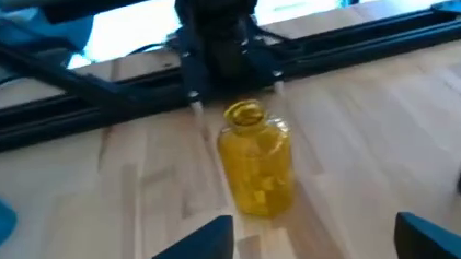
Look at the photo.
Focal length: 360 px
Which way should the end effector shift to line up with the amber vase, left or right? Left.
